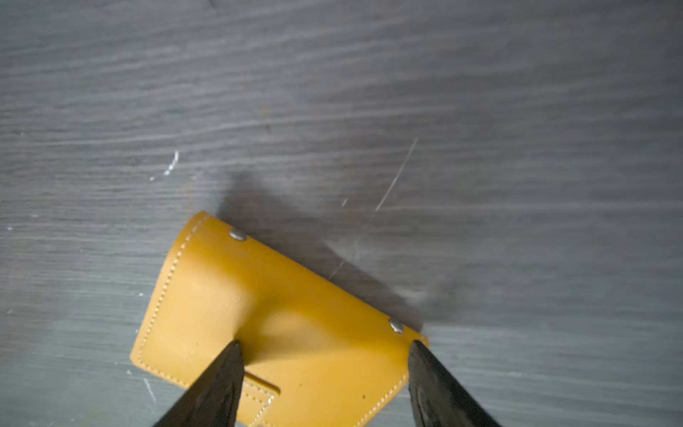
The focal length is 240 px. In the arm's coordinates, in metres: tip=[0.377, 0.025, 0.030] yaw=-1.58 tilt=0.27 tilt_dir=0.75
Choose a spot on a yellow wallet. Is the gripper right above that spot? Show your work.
Yellow wallet: at (326, 350)
Where the gripper would land: (325, 351)
Offset right in the image ≈ 0.000 m
Offset up in the image ≈ 0.002 m
Image right, in the arm's axes = (cos(yaw), sin(yaw)) = (cos(-1.58), sin(-1.58)) = (-0.009, -1.000)
Image up, in the arm's axes = (-sin(yaw), cos(yaw)) = (1.000, -0.009)
Move = offset right × image right + offset up × image up = 0.000 × (-0.009, -1.000) + 0.002 × (1.000, -0.009) = (0.002, 0.000) m
Goal = tip + move = (0.377, 0.025) + (0.002, 0.000) = (0.379, 0.025) m
Distance to move = √(0.002² + 0.000²) = 0.002 m
Lined up (within 0.02 m)? 0.002 < 0.02, so yes
